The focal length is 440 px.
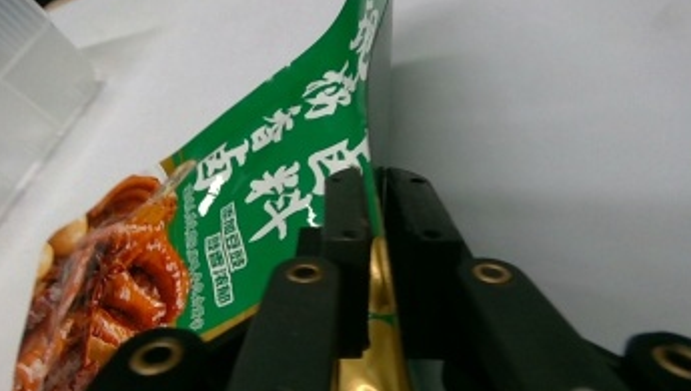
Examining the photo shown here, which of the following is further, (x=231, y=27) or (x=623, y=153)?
(x=231, y=27)

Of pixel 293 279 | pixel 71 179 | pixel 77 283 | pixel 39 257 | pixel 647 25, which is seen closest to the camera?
pixel 293 279

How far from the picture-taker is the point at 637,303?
10.5 centimetres

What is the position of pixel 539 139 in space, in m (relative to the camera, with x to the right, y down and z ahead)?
(0.062, -0.018, 0.139)

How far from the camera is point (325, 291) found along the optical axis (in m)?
0.066

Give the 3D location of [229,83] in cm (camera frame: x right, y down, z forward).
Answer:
(-6.5, -6.3, 24.1)

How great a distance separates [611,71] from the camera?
0.142 metres

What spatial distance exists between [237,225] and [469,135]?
0.282 feet

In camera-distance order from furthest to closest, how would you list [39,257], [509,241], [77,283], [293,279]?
1. [39,257]
2. [77,283]
3. [509,241]
4. [293,279]

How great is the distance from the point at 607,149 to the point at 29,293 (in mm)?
260

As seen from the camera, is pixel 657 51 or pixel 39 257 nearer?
pixel 657 51

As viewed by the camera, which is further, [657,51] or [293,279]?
[657,51]

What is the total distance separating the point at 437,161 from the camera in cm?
15.1

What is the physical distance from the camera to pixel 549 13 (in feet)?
0.548

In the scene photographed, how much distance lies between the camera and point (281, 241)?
5.02 inches

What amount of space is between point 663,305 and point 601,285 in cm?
1.3

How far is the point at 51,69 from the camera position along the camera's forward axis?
290 mm

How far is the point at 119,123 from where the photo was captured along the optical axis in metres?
0.275

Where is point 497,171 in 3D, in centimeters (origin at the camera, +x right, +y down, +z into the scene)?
(4.8, -0.8, 13.9)

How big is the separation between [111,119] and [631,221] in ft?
0.958

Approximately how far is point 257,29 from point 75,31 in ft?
0.946

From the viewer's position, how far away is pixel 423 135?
160 mm
